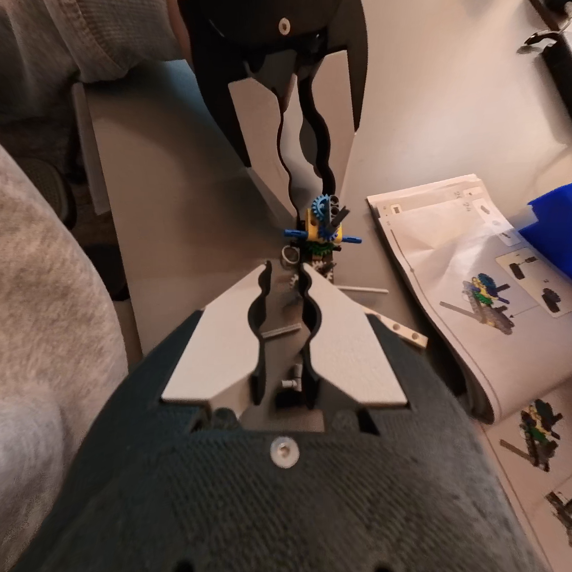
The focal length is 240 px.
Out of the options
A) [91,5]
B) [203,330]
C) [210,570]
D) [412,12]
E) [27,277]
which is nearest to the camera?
[210,570]

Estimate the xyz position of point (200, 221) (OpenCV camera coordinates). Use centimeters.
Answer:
(-6.5, -4.9, 18.4)

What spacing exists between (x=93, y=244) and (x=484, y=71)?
1.034 metres

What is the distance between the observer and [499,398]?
0.507 ft

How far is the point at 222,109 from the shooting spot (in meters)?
0.128

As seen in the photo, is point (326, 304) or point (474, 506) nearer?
point (474, 506)

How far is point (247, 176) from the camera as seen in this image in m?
0.201

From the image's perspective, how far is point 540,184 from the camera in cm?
25.2

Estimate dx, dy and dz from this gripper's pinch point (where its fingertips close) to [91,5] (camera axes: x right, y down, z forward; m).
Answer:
(-0.126, -0.168, 0.003)

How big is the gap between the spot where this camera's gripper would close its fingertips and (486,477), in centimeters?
12.3

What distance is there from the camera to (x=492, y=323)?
6.89 inches

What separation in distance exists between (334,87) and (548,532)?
318mm

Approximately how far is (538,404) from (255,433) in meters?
0.246

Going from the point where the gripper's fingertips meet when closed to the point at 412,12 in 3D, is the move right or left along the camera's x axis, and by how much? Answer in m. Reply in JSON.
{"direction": "right", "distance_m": 0.154}

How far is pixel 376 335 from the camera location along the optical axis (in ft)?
0.274

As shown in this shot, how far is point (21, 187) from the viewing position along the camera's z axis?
4.31 inches

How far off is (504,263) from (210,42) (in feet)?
0.840

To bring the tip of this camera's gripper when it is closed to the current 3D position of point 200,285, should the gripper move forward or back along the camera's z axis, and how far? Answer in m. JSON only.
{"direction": "forward", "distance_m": 0.020}

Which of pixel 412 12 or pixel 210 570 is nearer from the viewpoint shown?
pixel 210 570

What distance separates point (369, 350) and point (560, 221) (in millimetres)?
230

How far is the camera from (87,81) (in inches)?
7.59

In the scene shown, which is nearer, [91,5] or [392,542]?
[392,542]

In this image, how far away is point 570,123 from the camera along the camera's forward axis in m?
0.285

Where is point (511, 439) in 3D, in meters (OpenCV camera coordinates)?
(0.163, 0.111, 0.174)

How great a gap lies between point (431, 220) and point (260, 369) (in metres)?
0.212

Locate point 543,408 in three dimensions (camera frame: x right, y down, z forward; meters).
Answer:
(0.197, 0.094, 0.184)

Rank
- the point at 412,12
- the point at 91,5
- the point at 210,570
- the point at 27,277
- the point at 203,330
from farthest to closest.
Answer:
the point at 412,12 > the point at 91,5 > the point at 27,277 > the point at 203,330 > the point at 210,570
